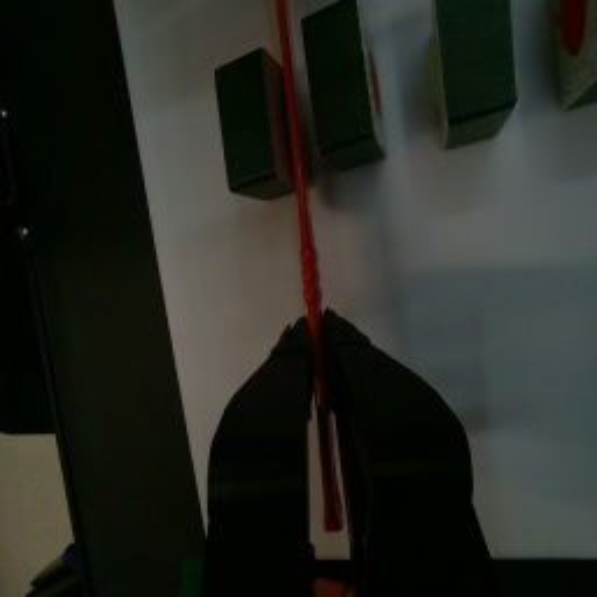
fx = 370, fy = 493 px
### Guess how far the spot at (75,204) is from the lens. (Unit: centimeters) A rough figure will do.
About 22cm

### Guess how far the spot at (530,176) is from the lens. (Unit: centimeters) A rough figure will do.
About 14cm

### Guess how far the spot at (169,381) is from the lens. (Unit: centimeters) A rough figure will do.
About 21cm

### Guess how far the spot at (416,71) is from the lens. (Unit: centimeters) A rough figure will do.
About 15cm

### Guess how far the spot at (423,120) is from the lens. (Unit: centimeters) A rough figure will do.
About 15cm

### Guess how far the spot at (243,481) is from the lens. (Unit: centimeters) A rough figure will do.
About 7cm

